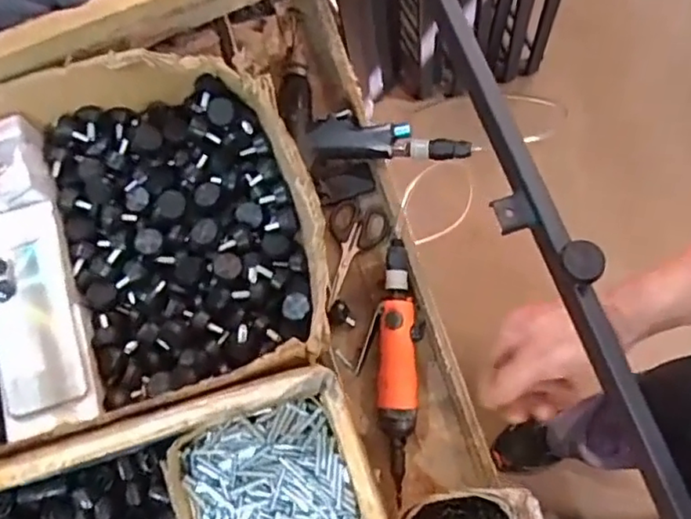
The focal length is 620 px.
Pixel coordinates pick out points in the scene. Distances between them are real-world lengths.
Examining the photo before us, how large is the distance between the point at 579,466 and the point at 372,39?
0.950 meters

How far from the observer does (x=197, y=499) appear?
1.836ft

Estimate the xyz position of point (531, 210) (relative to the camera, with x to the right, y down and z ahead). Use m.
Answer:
(0.144, -0.038, 0.482)

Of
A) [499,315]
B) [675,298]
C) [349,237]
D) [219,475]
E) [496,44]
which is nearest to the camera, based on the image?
[675,298]

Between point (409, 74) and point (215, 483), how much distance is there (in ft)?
4.096

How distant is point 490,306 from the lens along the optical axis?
4.007ft

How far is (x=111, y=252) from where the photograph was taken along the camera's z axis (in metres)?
0.622

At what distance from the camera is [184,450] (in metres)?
0.563

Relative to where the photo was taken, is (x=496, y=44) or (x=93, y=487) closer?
(x=93, y=487)

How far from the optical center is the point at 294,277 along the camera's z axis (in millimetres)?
611

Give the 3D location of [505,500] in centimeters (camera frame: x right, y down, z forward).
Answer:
(14.5, 21.8, 56.5)

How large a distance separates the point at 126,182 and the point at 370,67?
0.817 m

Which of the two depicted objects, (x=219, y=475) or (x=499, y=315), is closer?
(x=219, y=475)

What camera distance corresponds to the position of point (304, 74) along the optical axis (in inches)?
30.21

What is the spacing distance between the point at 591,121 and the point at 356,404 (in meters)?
1.454

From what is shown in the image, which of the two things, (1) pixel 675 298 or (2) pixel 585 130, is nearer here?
(1) pixel 675 298

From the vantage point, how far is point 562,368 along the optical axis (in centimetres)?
53.6

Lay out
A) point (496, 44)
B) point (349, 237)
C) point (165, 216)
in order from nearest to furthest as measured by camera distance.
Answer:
point (165, 216) → point (349, 237) → point (496, 44)

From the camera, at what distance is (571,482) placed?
1233 mm

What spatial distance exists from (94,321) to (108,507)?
0.177 m

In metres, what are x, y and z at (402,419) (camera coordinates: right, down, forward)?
(0.059, 0.168, 0.651)

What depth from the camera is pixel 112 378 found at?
1.989ft

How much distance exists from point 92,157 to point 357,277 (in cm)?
31.8
